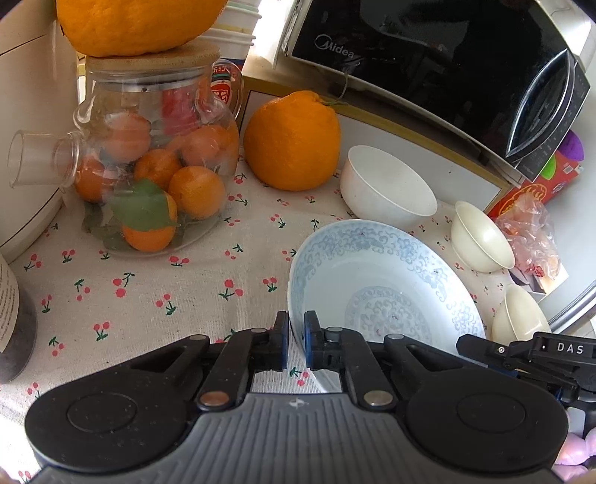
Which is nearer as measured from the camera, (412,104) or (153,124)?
(153,124)

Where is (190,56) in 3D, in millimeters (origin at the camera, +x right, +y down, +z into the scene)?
(-55, -102, 110)

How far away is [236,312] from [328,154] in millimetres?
160

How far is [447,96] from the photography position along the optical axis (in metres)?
0.245

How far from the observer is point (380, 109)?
32.6 centimetres

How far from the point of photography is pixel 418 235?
30.5 cm

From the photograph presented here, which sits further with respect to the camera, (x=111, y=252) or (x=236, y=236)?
(x=236, y=236)

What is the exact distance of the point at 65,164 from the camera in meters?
0.103

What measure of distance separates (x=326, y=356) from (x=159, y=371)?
6.0cm

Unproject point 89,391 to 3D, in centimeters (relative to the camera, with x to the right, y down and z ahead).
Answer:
(-5.3, 3.6, 4.9)

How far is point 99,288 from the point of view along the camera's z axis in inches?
5.56

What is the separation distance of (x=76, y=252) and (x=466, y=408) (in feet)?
0.724

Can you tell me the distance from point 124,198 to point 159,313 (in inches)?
2.83

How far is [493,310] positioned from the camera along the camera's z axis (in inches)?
10.44

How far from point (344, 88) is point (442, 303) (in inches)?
10.18

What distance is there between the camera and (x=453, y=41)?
0.626 feet

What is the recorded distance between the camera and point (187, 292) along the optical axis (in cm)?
16.3

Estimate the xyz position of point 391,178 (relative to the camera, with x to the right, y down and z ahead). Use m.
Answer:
(0.114, -0.087, 0.307)

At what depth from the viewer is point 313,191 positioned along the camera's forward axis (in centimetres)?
28.3

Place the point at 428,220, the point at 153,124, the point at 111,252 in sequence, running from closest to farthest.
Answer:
the point at 153,124, the point at 111,252, the point at 428,220

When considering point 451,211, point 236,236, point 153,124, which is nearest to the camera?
point 153,124

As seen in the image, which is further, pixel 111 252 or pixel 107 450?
pixel 111 252

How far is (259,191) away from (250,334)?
17.6 cm
